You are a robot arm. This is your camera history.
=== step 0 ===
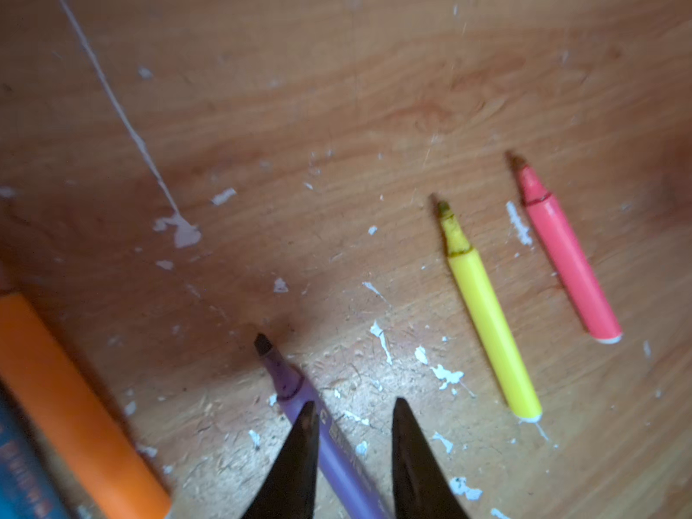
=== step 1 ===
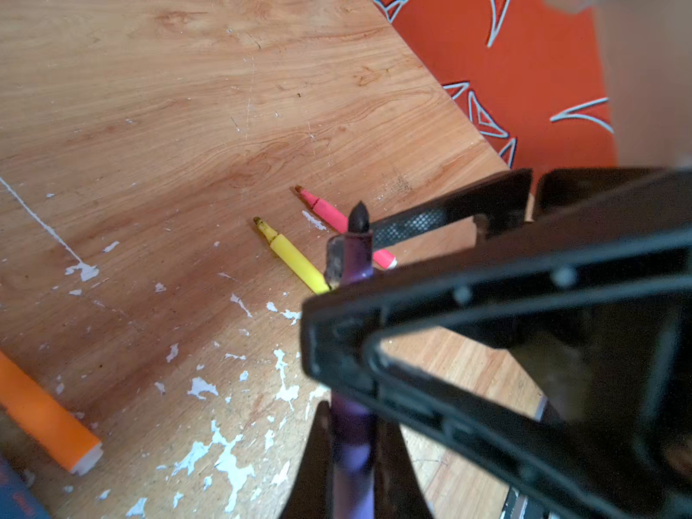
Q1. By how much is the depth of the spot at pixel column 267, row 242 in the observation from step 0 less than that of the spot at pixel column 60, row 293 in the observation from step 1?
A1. 60 millimeters.

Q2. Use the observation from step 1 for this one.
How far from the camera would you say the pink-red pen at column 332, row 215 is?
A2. Approx. 287 millimeters.

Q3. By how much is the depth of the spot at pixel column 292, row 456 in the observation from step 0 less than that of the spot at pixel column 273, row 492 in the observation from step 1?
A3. 127 millimeters.

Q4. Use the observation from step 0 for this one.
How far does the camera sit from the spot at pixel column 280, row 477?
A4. Approx. 66 millimeters.

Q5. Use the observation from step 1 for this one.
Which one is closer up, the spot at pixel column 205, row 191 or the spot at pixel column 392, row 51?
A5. The spot at pixel column 205, row 191.

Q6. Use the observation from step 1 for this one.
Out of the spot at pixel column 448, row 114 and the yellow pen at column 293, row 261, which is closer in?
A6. The yellow pen at column 293, row 261.

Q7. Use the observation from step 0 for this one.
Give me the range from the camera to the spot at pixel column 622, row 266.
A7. Approx. 194 millimeters.

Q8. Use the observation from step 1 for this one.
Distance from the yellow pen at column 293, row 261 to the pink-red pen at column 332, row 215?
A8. Approx. 63 millimeters.

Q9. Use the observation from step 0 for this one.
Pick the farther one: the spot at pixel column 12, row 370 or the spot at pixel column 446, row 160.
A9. The spot at pixel column 446, row 160.

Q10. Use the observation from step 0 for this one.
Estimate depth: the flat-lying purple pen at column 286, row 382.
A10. Approx. 125 millimeters.

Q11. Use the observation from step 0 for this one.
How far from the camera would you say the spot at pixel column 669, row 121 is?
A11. Approx. 203 millimeters.

